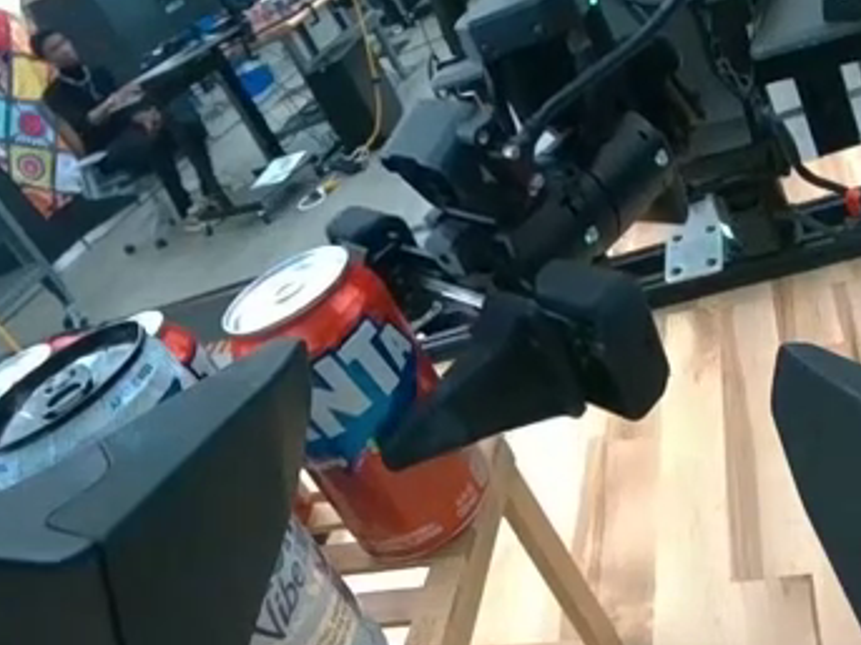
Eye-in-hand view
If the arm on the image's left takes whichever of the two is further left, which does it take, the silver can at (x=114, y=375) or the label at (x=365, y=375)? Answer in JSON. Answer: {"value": "the silver can"}
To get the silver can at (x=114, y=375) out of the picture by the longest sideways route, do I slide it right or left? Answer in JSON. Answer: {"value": "right"}
